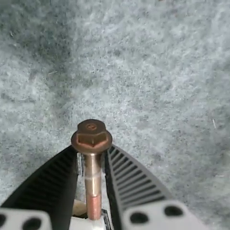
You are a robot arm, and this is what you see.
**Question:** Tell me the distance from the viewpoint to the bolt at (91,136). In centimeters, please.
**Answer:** ~11.1 centimeters

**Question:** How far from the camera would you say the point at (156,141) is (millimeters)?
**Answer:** ~189 millimeters

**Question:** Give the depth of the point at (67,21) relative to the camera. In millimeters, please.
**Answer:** ~145 millimeters

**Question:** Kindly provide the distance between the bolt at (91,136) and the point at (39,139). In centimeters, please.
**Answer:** ~9.6 centimeters

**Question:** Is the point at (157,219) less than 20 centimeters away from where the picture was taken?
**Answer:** yes

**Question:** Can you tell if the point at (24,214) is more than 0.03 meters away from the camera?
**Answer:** yes

